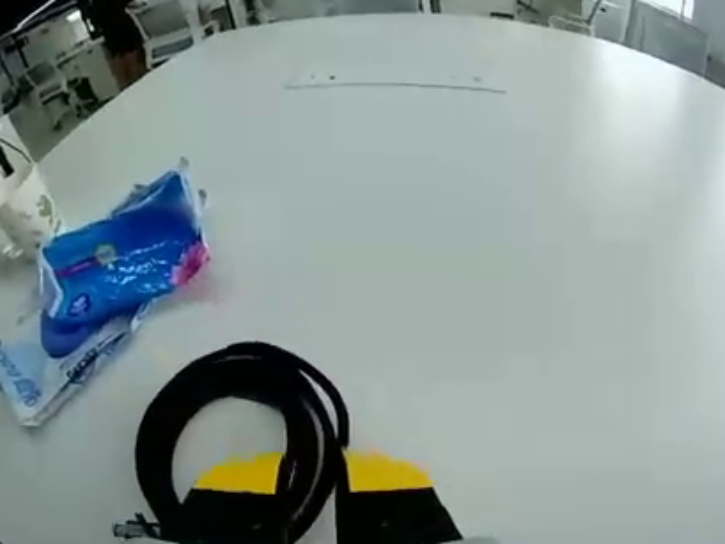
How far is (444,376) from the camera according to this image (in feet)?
0.597

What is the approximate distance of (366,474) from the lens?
87mm

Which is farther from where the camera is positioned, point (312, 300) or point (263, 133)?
point (263, 133)

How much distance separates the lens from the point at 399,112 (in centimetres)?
38.1

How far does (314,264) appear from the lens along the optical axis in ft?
0.784

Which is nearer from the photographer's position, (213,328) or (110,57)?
(213,328)

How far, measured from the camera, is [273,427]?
0.167 meters

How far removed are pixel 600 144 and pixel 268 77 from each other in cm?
46.9

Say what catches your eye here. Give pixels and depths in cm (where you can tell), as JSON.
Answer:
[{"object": "blue packet", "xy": [121, 257], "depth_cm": 22.4}, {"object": "table", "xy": [568, 225], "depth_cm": 25.1}, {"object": "black cable", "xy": [240, 411]}]

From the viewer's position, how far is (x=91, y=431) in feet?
0.527

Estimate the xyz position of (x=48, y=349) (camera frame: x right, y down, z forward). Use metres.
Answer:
(-0.216, 0.054, 0.189)

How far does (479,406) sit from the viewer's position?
0.557 ft

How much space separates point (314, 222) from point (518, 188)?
16.6 centimetres

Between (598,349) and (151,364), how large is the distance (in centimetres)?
26.3

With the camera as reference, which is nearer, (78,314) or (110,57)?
(78,314)

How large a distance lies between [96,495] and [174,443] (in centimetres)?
6.0

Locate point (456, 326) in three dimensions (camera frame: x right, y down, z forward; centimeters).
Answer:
(5.2, 3.0, 20.1)

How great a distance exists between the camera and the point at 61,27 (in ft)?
9.164
